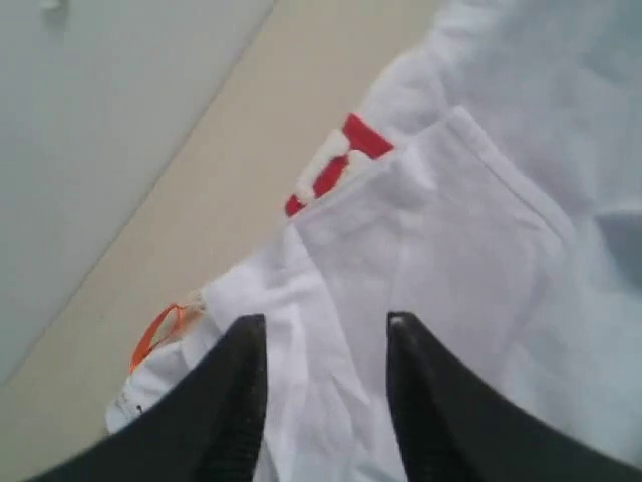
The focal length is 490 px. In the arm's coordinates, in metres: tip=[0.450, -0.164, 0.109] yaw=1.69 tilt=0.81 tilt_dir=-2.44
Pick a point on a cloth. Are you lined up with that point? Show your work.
Cloth: pixel (494, 228)
Where the gripper would land, going straight down: (468, 359)
Offset right in the picture ≈ 0.017 m
Offset up in the picture ≈ 0.062 m
Picture right, in the arm's axes = (cos(yaw), sin(yaw)) = (cos(1.69), sin(1.69)) = (-0.119, 0.993)
Picture up, in the arm's axes = (-sin(yaw), cos(yaw)) = (-0.993, -0.119)
Move = offset right × picture right + offset up × picture up = 0.017 × (-0.119, 0.993) + 0.062 × (-0.993, -0.119) = (-0.064, 0.010) m
Target = tip + move = (0.450, -0.164) + (-0.064, 0.010) = (0.386, -0.154) m
Distance to move = √((-0.064)² + 0.010²) = 0.065 m
Lined up (within 0.02 m)? 0.065 ≥ 0.02, so no
